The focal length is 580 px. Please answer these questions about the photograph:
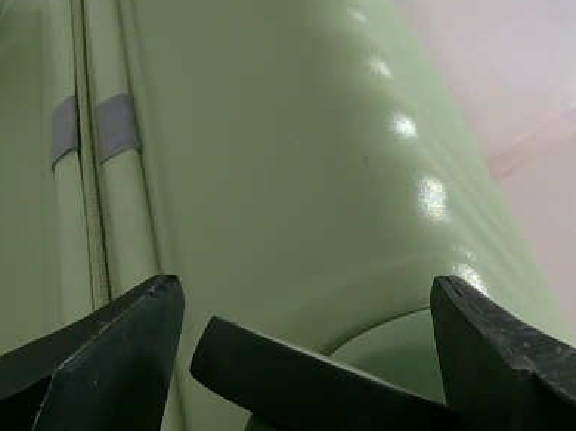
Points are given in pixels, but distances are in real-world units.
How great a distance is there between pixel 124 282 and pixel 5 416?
13.1 cm

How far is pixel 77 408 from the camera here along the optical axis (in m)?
0.087

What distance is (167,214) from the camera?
198 mm

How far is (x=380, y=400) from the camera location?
95mm

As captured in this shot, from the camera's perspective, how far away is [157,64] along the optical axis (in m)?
0.233

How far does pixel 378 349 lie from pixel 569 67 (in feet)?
2.725

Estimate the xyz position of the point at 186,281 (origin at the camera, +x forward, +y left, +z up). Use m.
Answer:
(0.182, 0.032, -0.021)

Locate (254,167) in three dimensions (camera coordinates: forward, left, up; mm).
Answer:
(186, 11, 16)

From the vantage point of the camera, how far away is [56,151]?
0.244 metres

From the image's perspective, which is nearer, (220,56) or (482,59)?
(220,56)

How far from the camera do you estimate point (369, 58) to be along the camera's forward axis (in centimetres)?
19.5

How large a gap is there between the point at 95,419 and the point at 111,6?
0.220 m

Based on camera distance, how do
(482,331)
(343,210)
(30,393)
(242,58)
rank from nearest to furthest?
(30,393) < (482,331) < (343,210) < (242,58)

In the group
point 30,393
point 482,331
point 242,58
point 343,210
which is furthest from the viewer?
point 242,58

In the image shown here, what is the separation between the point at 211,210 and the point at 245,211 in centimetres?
1.4

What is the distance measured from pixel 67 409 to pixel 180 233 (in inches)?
4.33

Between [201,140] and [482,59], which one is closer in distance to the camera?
[201,140]

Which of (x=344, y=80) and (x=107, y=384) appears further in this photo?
(x=344, y=80)

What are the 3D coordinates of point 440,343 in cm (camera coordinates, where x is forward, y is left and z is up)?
(13.0, -3.6, -3.0)

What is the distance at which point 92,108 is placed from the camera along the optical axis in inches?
9.66

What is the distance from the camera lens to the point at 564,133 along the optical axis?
95.2cm

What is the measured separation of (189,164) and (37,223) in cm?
8.5

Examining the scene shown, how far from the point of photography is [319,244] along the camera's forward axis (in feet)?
0.532
